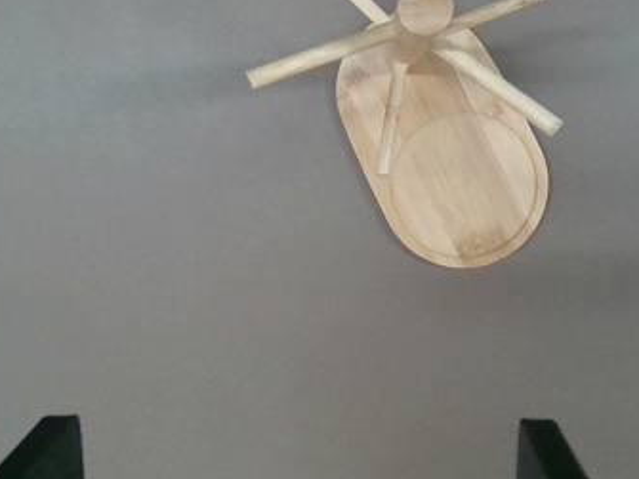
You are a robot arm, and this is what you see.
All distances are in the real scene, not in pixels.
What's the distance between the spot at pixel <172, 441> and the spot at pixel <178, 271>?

5.9 inches

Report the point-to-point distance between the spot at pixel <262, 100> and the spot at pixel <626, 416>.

16.1 inches

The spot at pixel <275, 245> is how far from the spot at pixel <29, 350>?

9.1 inches

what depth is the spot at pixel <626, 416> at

25.0 inches

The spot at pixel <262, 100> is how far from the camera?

23.9 inches

